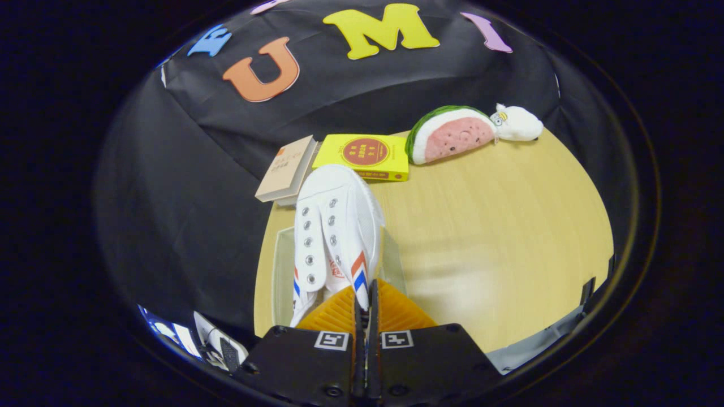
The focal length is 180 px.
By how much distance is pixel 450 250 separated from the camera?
34.4cm

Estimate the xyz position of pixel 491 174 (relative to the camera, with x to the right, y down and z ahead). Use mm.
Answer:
(342, -106, 410)

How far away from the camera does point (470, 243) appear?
13.16 inches

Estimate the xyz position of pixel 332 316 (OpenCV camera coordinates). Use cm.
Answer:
(-2.1, 7.6, 9.0)

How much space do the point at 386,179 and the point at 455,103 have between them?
51.0 cm

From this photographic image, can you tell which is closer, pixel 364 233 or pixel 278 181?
pixel 364 233

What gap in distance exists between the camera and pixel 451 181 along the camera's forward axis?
0.444m

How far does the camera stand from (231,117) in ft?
1.833

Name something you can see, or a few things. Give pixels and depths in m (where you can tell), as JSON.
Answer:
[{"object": "clear storage box", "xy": [281, 265]}, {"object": "yellow book", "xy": [362, 155], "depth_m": 0.495}, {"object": "white shoe", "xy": [334, 232], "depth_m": 0.142}, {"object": "tan book", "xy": [285, 169], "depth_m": 0.526}, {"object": "watermelon plush", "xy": [449, 135], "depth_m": 0.417}, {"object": "wooden table", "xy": [498, 226], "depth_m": 0.327}]

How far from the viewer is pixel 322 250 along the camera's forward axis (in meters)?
0.137

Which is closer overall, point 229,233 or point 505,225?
point 505,225

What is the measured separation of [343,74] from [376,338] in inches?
30.39

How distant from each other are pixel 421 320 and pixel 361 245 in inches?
2.96

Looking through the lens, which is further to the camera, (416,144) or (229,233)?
(229,233)

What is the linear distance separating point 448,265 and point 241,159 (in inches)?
40.52

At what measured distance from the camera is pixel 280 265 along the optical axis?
273 mm

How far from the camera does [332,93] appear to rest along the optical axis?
0.558 meters

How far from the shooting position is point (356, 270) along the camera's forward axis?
0.402ft
